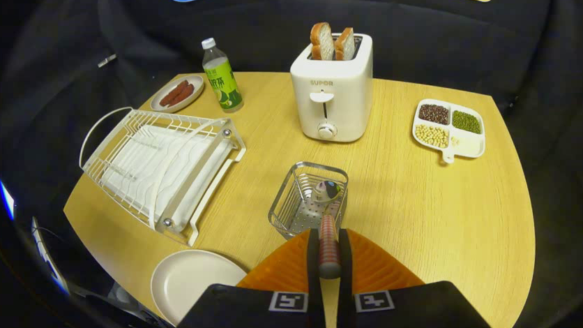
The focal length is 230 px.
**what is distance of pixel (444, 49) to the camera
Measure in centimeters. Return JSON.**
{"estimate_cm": 46.5}

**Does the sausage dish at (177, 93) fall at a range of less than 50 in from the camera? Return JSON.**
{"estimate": true}

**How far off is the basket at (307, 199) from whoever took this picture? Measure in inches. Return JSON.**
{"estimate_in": 12.9}

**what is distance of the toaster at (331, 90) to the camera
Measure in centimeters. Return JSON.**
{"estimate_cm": 31.4}

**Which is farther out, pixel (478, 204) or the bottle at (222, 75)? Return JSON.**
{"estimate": "bottle at (222, 75)"}

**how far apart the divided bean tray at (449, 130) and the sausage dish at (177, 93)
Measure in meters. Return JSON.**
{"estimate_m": 0.754}

